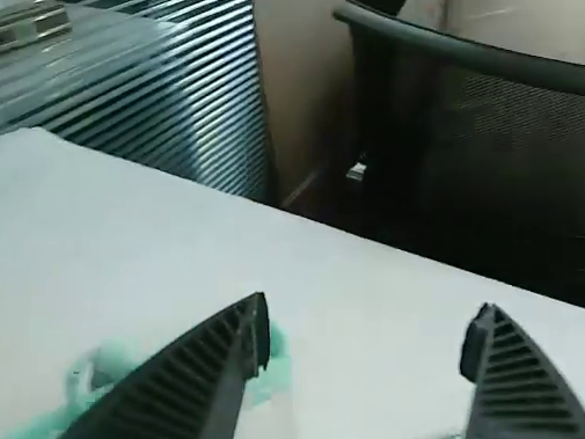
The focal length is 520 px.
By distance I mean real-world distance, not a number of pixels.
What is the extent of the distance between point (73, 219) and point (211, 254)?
0.166m

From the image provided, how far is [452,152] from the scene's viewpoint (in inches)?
27.13

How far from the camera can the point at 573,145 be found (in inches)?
23.74

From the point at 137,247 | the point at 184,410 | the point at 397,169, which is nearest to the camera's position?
the point at 184,410

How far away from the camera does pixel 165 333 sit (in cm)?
45.4

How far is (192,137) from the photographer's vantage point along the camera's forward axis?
1.088 meters

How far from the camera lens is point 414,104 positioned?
25.64 inches

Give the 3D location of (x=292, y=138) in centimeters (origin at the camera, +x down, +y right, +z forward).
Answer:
(-20.0, 0.0, 128.9)

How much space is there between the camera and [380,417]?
0.389 metres

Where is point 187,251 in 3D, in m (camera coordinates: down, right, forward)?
(0.033, -0.107, 0.533)

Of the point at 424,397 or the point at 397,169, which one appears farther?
the point at 397,169

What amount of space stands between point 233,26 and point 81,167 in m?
0.566

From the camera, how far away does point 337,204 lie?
1.584 metres

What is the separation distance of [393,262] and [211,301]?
18.1cm

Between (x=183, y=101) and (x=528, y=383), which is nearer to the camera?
(x=528, y=383)

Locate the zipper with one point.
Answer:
(94, 375)

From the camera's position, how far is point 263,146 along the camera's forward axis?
1262mm

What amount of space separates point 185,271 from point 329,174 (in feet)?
3.351

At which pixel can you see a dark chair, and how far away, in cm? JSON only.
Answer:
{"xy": [521, 156], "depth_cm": 64.1}
